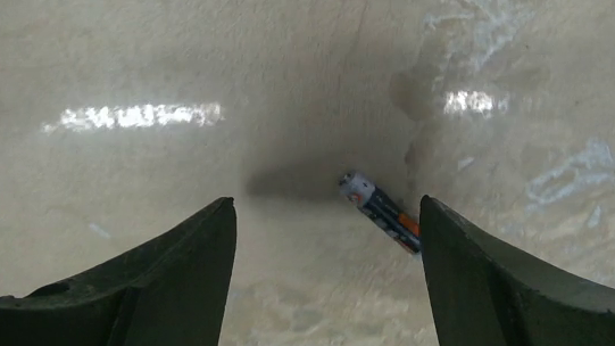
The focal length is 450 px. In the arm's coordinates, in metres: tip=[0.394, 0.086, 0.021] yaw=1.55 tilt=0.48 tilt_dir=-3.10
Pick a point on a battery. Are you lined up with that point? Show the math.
Battery: at (363, 194)
Going straight down, the gripper lands at: (327, 191)
Offset right in the image ~ 0.013 m
Offset up in the image ~ -0.001 m
Image right, in the arm's axes = (cos(yaw), sin(yaw)) = (cos(1.55), sin(1.55)) = (0.021, 1.000)
Image up, in the arm's axes = (-sin(yaw), cos(yaw)) = (-1.000, 0.021)
Move = offset right * image right + offset up * image up = 0.013 * (0.021, 1.000) + (-0.001) * (-1.000, 0.021) = (0.001, 0.013) m
Target = tip + move = (0.394, 0.086) + (0.001, 0.013) = (0.395, 0.099) m
Length of the move = sqrt(0.001**2 + 0.013**2) = 0.013 m
Lined up (within 0.02 m)? 0.013 < 0.02, so yes
